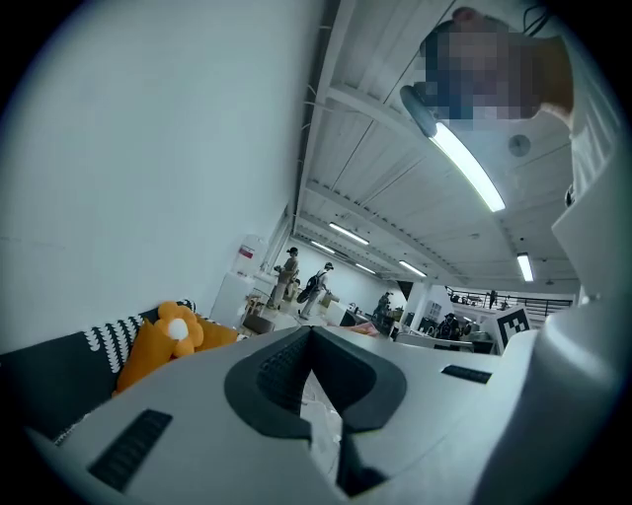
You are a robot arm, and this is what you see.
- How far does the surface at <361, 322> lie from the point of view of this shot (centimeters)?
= 296.4
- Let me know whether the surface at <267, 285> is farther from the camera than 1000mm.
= yes
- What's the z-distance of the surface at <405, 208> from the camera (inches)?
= 93.6
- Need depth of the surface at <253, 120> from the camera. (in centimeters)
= 71.3
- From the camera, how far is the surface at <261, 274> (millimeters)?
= 2735
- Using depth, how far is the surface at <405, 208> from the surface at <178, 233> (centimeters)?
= 304.2
